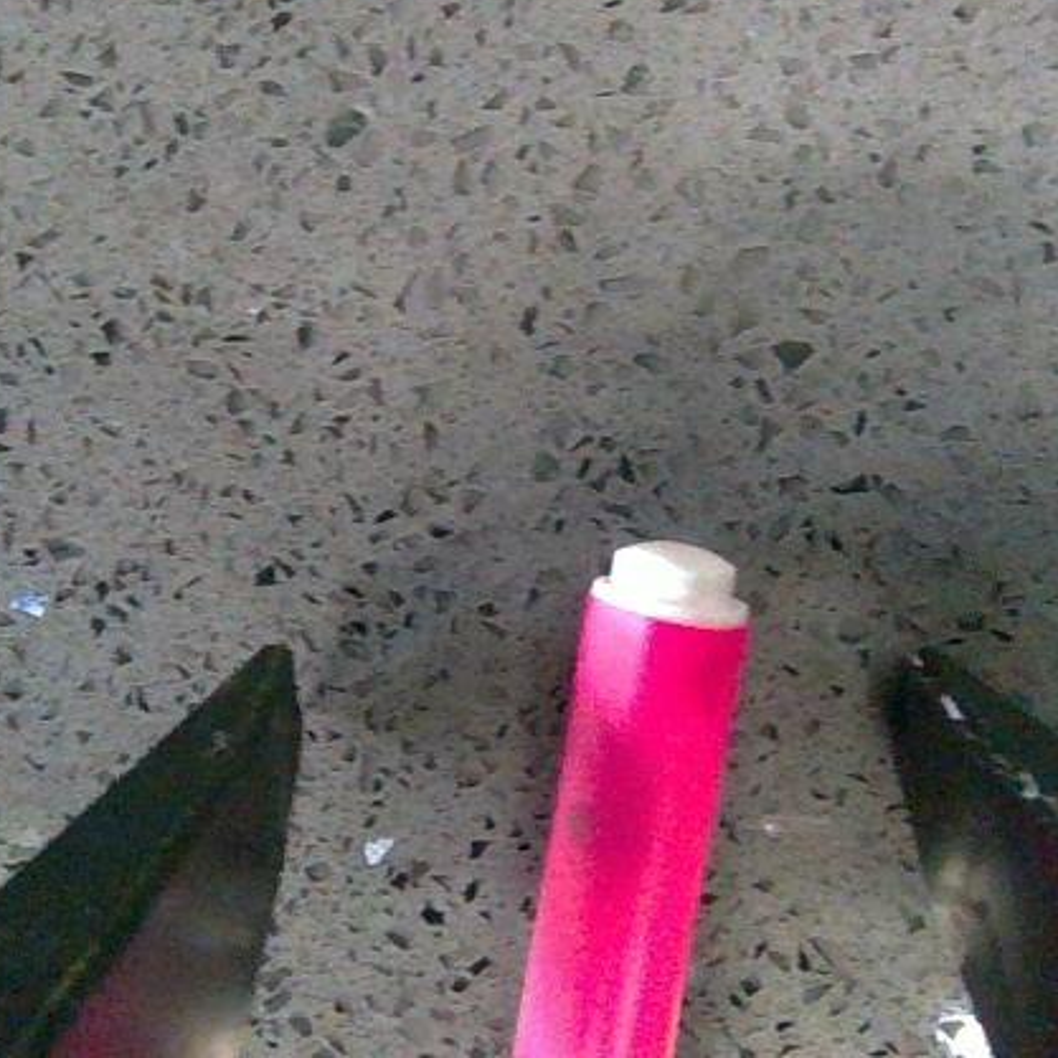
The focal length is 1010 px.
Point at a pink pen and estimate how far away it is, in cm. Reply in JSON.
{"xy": [666, 625], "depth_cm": 9.1}
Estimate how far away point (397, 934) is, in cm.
10.6
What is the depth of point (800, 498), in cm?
10.0
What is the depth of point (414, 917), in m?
0.106
